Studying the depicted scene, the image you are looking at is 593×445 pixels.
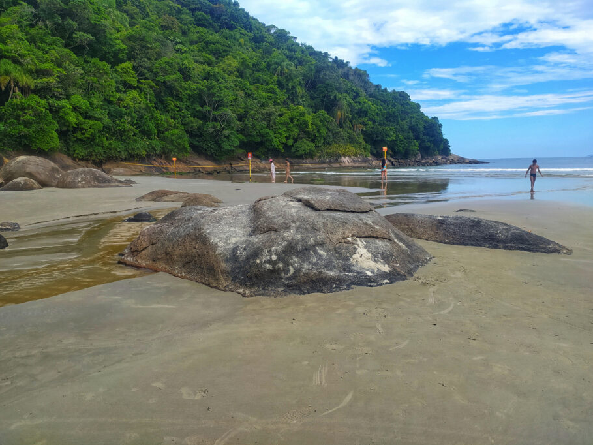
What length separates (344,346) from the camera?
2.58m

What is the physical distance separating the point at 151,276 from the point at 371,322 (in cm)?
264

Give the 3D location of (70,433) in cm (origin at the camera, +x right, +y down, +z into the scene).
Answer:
(-112, 104, 175)

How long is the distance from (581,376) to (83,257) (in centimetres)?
568

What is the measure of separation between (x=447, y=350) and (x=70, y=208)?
1038cm

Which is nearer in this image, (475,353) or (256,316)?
(475,353)

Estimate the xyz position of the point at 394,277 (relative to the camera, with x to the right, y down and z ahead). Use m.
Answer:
(1.09, 0.62, 3.96)

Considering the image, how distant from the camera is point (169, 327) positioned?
2.97 metres

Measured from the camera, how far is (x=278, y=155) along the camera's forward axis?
199 ft

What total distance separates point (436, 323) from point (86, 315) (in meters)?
3.03

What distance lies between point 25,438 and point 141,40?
54.6 m

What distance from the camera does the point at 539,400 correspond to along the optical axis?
1979mm

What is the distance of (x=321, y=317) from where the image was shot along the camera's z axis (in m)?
3.10

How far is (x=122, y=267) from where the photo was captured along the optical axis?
458 cm

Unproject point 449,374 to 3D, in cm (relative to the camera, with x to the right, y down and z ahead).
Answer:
(96, 95, 223)

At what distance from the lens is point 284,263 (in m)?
3.81

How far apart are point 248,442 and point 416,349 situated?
137cm

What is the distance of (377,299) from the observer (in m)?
3.48

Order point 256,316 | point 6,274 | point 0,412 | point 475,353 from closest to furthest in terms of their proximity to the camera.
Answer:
point 0,412 < point 475,353 < point 256,316 < point 6,274

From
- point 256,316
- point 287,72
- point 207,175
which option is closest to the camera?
point 256,316

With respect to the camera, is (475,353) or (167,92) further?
(167,92)

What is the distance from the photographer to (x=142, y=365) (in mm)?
2370

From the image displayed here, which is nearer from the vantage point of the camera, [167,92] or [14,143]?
[14,143]
